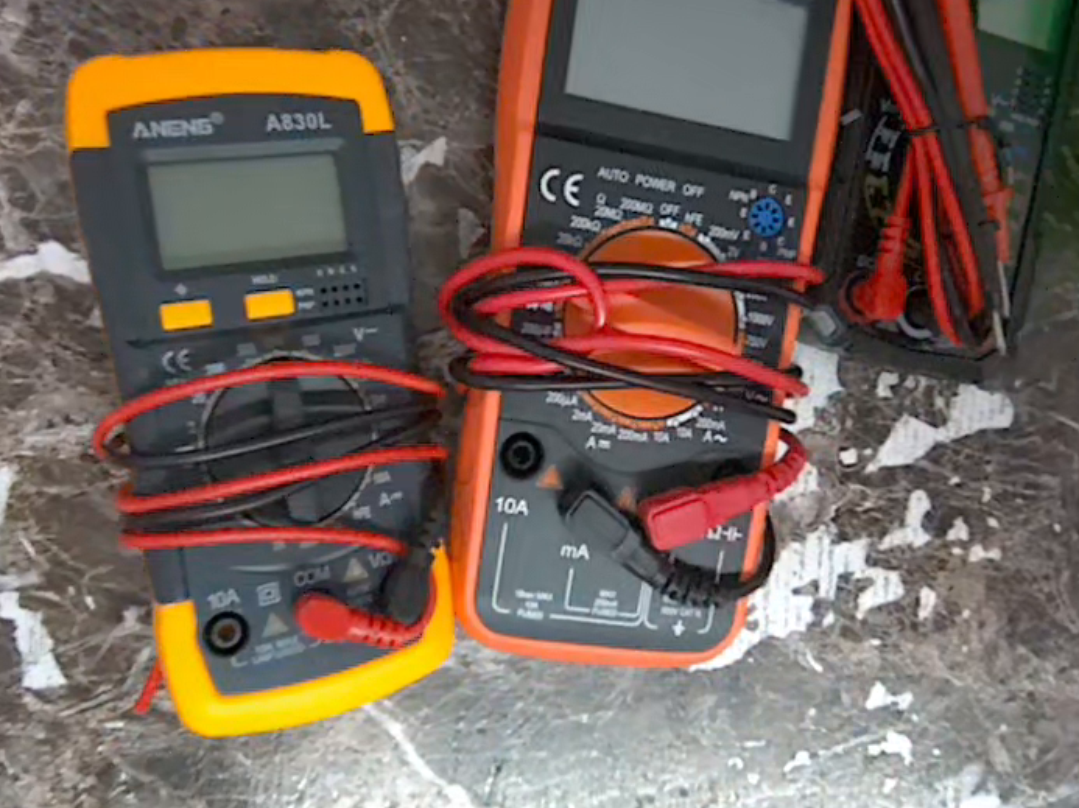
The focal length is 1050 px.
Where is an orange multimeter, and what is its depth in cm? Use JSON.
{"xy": [645, 277], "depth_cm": 23.7}
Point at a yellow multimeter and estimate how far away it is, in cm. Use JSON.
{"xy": [271, 433], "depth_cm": 22.3}
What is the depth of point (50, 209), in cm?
25.7
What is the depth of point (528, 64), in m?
0.24
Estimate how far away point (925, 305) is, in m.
0.27
